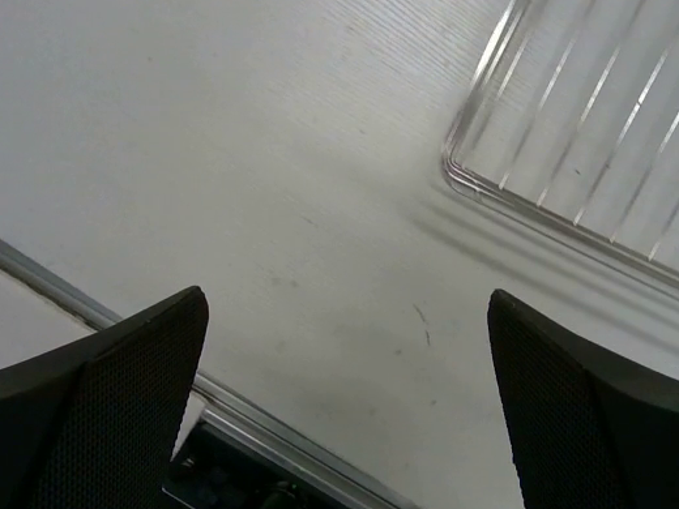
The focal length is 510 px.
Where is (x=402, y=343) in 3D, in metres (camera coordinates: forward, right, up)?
(0.413, 0.051, -0.072)

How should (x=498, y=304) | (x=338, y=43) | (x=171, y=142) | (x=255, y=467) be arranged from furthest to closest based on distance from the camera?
(x=255, y=467) > (x=171, y=142) > (x=338, y=43) > (x=498, y=304)

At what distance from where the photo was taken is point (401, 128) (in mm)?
388

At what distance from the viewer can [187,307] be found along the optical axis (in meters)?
0.136

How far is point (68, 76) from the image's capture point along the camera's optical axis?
417mm

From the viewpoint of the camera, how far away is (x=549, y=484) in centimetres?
9.8

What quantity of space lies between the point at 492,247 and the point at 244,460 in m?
0.273

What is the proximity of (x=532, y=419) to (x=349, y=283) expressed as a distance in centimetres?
30.6

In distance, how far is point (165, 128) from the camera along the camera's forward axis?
1.355ft

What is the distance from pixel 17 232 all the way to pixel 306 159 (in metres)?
0.255

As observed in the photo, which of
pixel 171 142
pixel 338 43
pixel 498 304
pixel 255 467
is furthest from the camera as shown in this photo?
pixel 255 467

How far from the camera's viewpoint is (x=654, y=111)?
1.184 feet

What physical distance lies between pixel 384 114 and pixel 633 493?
1.150 feet

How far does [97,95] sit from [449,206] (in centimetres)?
29.5

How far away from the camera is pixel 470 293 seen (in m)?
0.400

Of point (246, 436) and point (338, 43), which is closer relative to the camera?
point (338, 43)

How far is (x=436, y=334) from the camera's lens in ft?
1.339

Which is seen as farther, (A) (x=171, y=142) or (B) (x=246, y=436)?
(B) (x=246, y=436)

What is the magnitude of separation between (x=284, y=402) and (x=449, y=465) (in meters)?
0.148

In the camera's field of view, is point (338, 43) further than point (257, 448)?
No

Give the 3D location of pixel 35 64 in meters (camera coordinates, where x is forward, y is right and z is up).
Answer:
(0.419, -0.244, 0.153)

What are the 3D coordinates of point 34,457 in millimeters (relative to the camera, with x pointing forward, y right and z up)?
(76, -44, -29)

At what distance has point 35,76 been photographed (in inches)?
16.56
